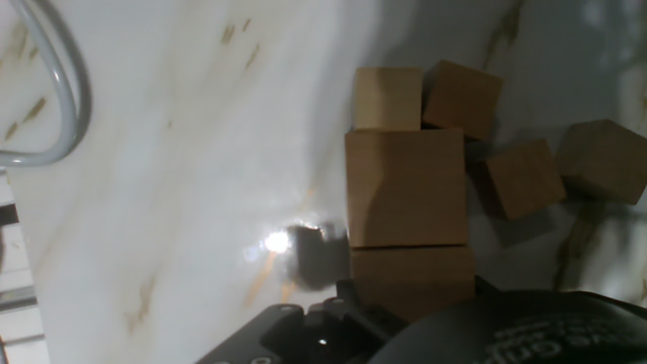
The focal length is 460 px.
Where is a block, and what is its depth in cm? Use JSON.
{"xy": [405, 165], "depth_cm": 19.1}
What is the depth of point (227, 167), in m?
0.24
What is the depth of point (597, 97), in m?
0.24
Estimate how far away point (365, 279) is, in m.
0.19
